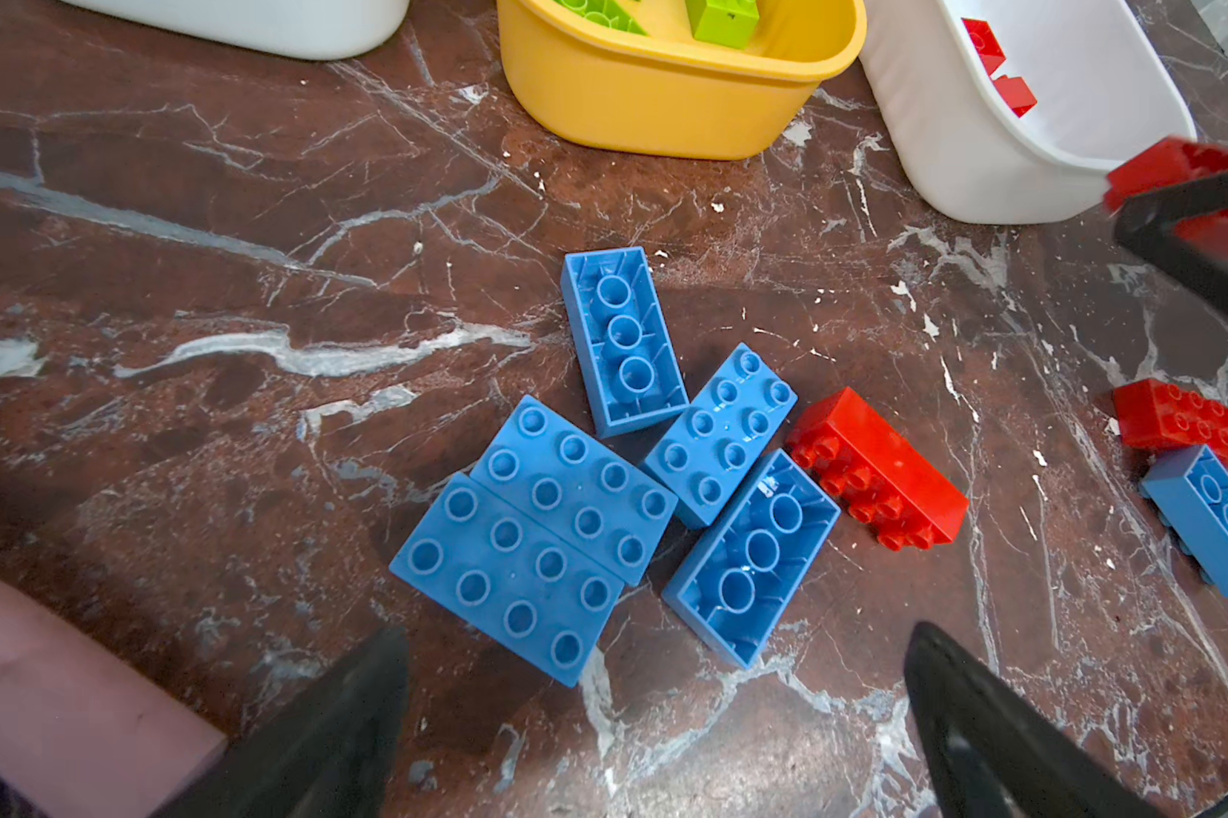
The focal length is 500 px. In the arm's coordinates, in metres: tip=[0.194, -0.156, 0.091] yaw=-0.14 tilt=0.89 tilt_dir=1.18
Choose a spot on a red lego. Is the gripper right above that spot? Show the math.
Red lego: pixel (868, 467)
Where the gripper would land: (587, 633)
Offset right in the image ≈ 0.104 m
Offset up in the image ≈ 0.051 m
Image right, in the arm's axes = (cos(yaw), sin(yaw)) = (cos(-0.14), sin(-0.14)) = (0.990, -0.140)
Image up, in the arm's axes = (-sin(yaw), cos(yaw)) = (0.140, 0.990)
Move = offset right * image right + offset up * image up = 0.104 * (0.990, -0.140) + 0.051 * (0.140, 0.990) = (0.110, 0.036) m
New position = tip + move = (0.194, -0.156) + (0.110, 0.036) = (0.304, -0.120) m
Distance to move = sqrt(0.110^2 + 0.036^2) = 0.116 m
Lined up (within 0.02 m)? 0.116 >= 0.02, so no
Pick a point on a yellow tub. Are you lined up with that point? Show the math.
Yellow tub: pixel (660, 93)
Where the gripper would land: (587, 633)
Offset right in the image ≈ 0.017 m
Offset up in the image ≈ 0.183 m
Image right, in the arm's axes = (cos(yaw), sin(yaw)) = (cos(-0.14), sin(-0.14)) = (0.990, -0.140)
Image up, in the arm's axes = (-sin(yaw), cos(yaw)) = (0.140, 0.990)
Move = offset right * image right + offset up * image up = 0.017 * (0.990, -0.140) + 0.183 * (0.140, 0.990) = (0.042, 0.179) m
New position = tip + move = (0.194, -0.156) + (0.042, 0.179) = (0.236, 0.023) m
Distance to move = sqrt(0.042^2 + 0.179^2) = 0.184 m
Lined up (within 0.02 m)? 0.184 >= 0.02, so no
